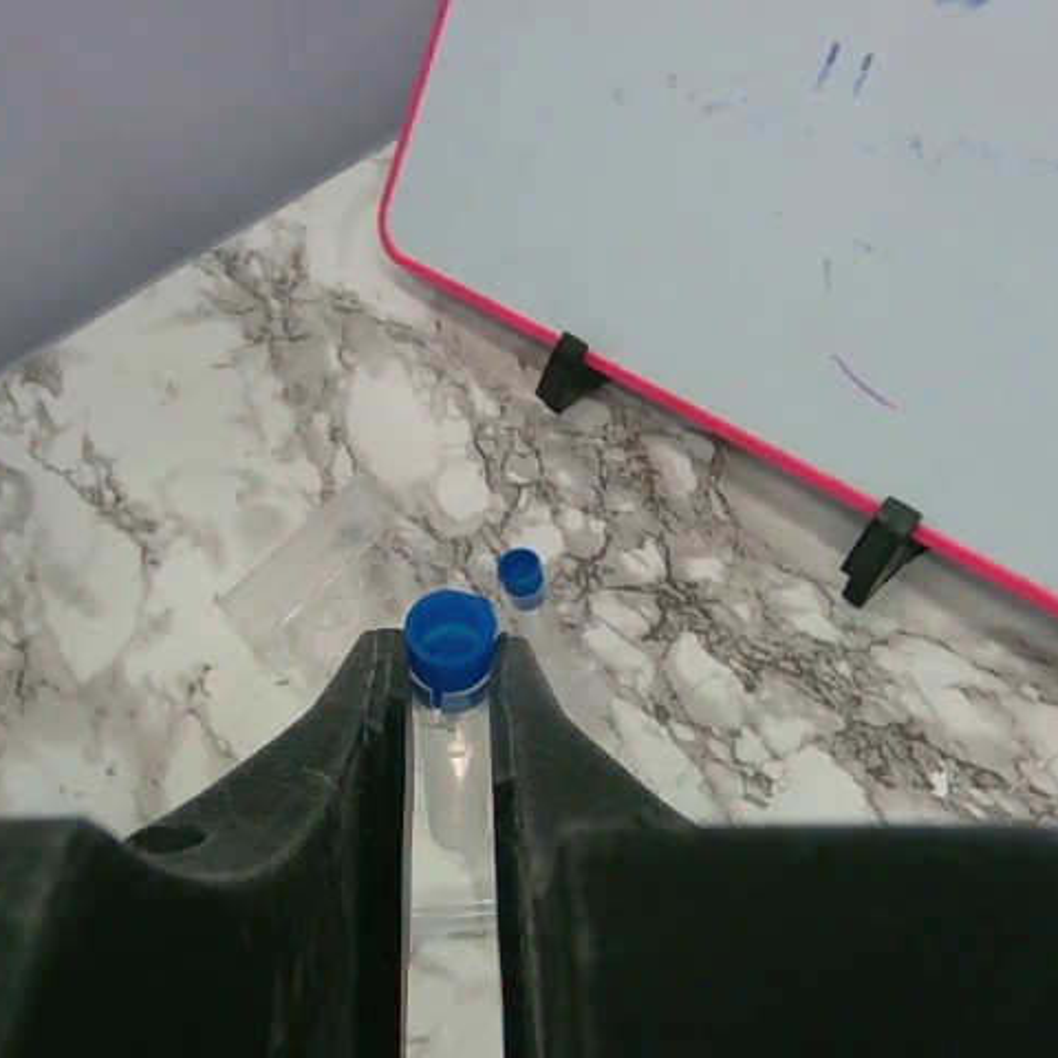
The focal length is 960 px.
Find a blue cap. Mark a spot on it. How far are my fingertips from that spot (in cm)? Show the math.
Where the fingertips would meet: at (454, 656), depth ≈ 14.9 cm
Blue cap: at (446, 618), depth ≈ 13.8 cm
Ahead = object depth - fingertip depth = 13.8 - 14.9 = -1.1 cm
Right of the fingertips ≈ -0.1 cm
Down from the fingertips ≈ -0.7 cm
Straight-line distance = sqrt(ahead^2 + right^2 + down^2) = sqrt((-1.1)^2 + (-0.1)^2 + (-0.7)^2) = 1.3 cm
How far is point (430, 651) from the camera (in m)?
0.14
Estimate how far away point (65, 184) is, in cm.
53.0
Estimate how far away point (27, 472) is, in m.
0.48
